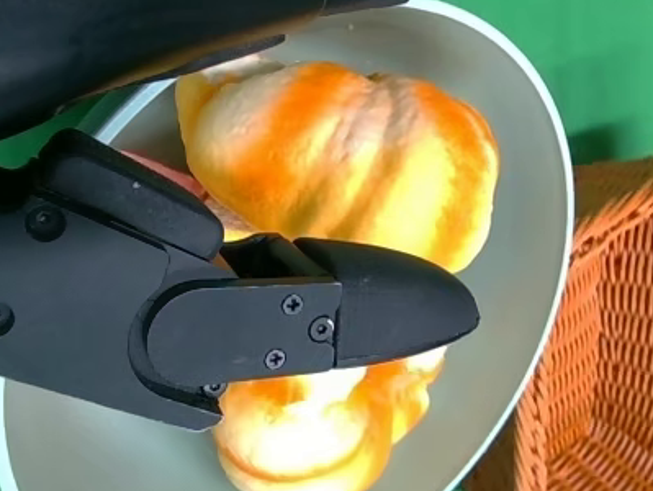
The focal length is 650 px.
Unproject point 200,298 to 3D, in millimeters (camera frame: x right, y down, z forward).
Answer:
(-18, 8, 96)

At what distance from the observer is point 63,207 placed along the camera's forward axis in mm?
85

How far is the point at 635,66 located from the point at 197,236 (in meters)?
0.365

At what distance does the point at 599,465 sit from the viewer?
0.471 m

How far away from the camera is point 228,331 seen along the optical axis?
0.100 metres

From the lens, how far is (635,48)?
0.372 meters

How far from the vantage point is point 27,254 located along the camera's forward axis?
83mm

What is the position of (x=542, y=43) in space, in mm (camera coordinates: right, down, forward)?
(115, -107, 330)

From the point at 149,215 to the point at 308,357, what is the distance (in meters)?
0.036

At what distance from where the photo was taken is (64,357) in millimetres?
89

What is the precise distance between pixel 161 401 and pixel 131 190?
0.105 feet

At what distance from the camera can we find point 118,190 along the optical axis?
91mm

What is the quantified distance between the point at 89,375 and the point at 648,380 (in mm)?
438

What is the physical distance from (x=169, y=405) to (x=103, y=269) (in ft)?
0.080

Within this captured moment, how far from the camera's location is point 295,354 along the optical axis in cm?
10.7

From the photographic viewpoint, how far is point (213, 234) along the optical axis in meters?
0.099

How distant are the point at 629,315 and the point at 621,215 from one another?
182mm

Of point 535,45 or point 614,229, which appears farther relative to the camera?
point 535,45

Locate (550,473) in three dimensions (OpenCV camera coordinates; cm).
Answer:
(16.0, 16.2, 46.5)
